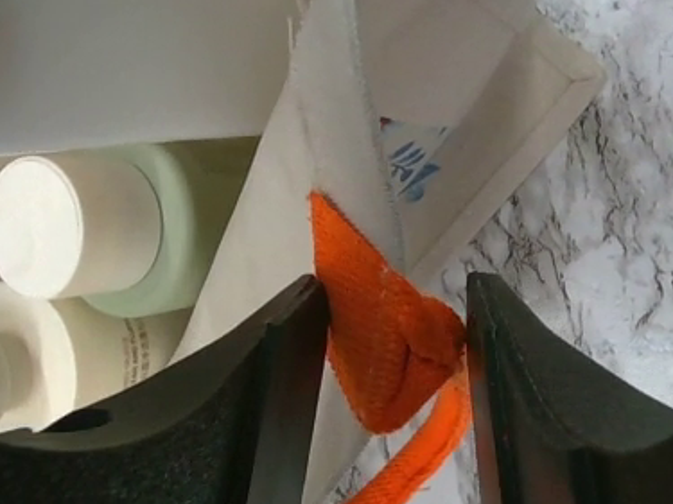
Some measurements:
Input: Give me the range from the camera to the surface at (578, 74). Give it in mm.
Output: 290mm from the camera.
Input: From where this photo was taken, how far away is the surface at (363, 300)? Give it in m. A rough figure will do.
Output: The camera is 0.14m from the surface at (363, 300).
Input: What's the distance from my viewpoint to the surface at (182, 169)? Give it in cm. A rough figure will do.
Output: Depth: 26cm.
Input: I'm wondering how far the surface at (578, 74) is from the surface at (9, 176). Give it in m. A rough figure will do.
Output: Around 0.22m.
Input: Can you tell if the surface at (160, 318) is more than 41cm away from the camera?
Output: no
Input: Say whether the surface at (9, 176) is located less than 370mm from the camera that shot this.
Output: yes
